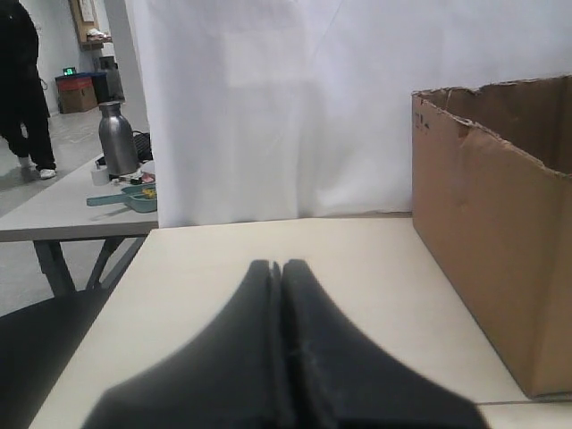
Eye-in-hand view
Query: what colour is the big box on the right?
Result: The box is brown.
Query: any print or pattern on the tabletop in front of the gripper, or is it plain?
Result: plain, no pattern
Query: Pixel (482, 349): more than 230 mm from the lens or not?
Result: Yes
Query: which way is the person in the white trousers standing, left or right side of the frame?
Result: The person is at the left edge, but the trousers are black, not white.
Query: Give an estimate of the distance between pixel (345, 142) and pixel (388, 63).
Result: 125 mm
